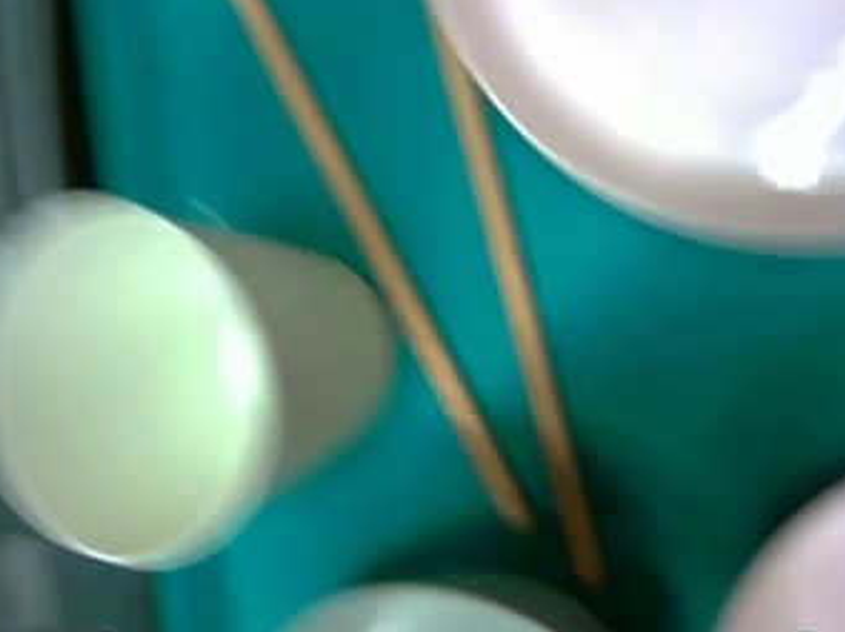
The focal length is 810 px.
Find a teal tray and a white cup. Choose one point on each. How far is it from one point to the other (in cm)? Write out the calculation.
Teal tray: pixel (766, 370), depth: about 20.4 cm
White cup: pixel (138, 423), depth: about 19.5 cm
Difference across the image: about 15.5 cm
Depth difference = 20.4 - 19.5 = 0.9 cm
Total distance = sqrt(difference across the image^2 + depth difference^2) = sqrt(15.5^2 + 0.9^2) = 15.5 cm
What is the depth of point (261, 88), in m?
0.241
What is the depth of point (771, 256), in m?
0.200
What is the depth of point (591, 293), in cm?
21.6
